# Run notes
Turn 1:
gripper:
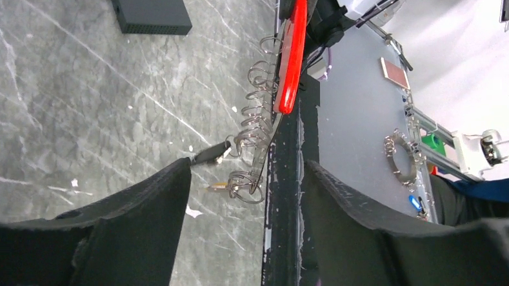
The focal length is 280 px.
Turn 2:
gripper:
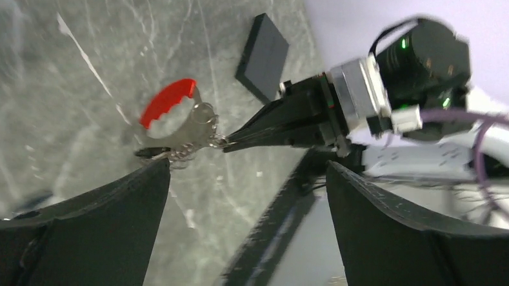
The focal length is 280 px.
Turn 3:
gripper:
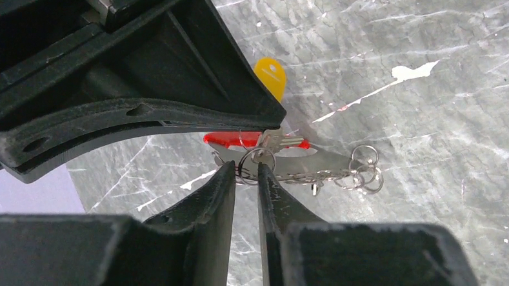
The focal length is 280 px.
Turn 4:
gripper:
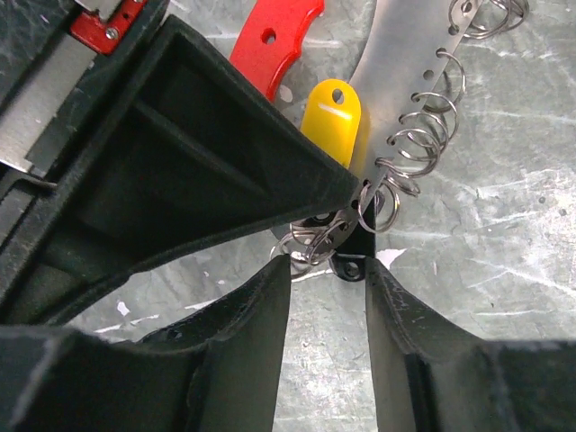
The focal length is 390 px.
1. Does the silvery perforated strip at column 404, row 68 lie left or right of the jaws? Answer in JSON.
{"estimate": "right"}
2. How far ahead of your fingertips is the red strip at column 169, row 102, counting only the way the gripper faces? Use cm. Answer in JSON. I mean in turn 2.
{"estimate_cm": 19.3}
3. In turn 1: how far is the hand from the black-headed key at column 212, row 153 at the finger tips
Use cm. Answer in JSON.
{"estimate_cm": 26.2}
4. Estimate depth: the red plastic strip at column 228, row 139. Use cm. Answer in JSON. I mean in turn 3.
{"estimate_cm": 19.0}
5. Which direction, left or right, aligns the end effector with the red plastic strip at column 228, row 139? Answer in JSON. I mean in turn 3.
{"estimate": "left"}
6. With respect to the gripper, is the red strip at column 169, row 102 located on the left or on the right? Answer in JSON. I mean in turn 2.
{"estimate": "left"}
